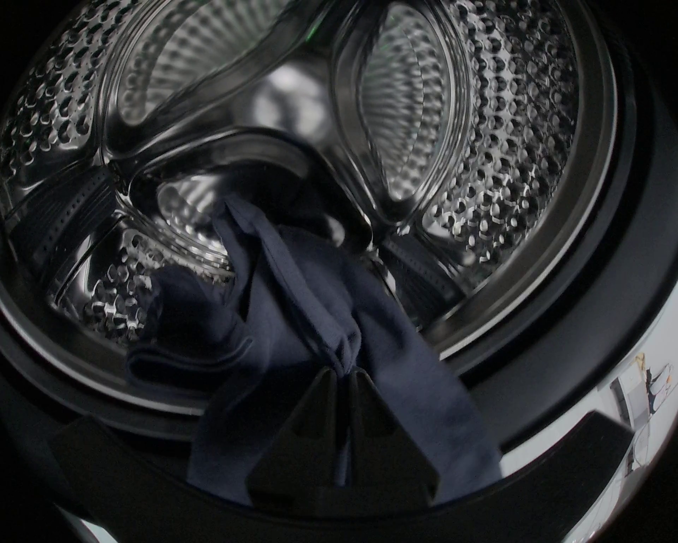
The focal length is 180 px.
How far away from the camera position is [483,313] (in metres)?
0.105

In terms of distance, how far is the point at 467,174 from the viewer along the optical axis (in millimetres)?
221

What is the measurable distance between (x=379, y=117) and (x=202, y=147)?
20.9cm

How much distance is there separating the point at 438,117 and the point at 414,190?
0.124 m

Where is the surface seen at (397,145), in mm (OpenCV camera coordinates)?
(84, -177, 221)

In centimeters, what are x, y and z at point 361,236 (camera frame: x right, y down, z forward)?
(3.8, -5.9, 30.4)

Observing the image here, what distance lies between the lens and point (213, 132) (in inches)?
5.65

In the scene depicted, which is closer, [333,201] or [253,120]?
[253,120]

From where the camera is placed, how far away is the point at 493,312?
98mm

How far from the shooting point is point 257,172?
19.5 cm

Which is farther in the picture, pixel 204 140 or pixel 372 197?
pixel 372 197

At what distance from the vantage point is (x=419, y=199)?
29.0cm

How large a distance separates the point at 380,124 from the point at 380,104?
25 millimetres

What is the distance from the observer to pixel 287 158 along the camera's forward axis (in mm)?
188

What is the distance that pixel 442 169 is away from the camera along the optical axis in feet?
0.822

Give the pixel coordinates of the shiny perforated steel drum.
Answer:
(493, 141)

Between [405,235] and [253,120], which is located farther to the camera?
[405,235]

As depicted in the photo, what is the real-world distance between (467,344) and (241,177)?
0.280 metres
